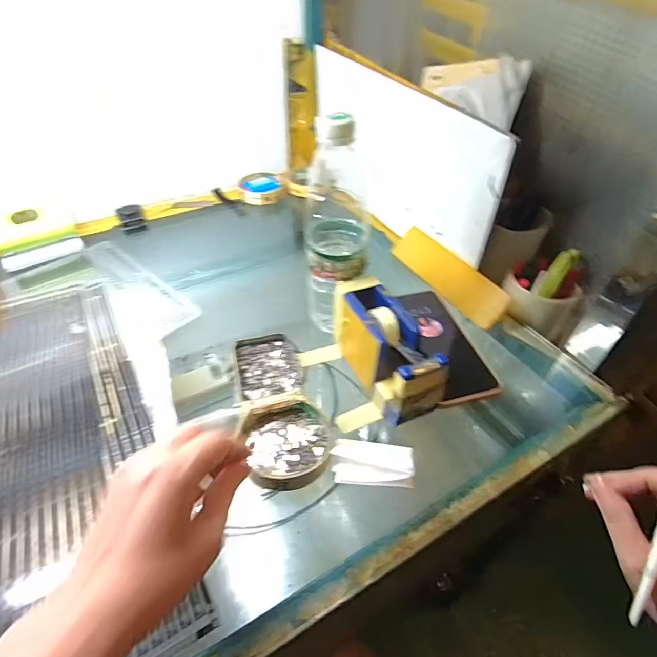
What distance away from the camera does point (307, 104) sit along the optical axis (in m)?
0.729

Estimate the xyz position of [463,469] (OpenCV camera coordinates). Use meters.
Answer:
(0.189, 0.197, 0.571)

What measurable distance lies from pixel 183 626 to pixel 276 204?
605 mm

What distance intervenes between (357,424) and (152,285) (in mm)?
329

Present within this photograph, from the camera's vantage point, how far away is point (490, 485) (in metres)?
0.354

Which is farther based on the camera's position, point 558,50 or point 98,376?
point 558,50

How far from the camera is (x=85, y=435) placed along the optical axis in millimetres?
372

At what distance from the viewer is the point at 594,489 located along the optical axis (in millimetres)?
321

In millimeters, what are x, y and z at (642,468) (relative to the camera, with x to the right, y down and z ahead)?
(235, 105, 304)

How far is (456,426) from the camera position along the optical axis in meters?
0.593

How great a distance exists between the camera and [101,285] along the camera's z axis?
0.537 metres

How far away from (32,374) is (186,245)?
13.43 inches

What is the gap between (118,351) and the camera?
0.448m

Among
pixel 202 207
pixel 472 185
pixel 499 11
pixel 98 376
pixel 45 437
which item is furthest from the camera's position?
pixel 202 207

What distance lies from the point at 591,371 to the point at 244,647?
42.0 cm

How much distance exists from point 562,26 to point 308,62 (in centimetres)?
38.2

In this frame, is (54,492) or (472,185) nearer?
(54,492)

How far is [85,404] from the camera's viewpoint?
398 millimetres

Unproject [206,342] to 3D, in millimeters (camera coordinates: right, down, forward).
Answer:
(-218, 24, 725)

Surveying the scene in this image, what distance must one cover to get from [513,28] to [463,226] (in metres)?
0.270

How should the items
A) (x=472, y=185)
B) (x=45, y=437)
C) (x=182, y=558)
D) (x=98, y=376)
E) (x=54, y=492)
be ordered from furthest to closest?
(x=472, y=185) → (x=98, y=376) → (x=45, y=437) → (x=54, y=492) → (x=182, y=558)

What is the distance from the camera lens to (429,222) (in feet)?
1.877

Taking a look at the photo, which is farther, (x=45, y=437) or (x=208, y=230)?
(x=208, y=230)
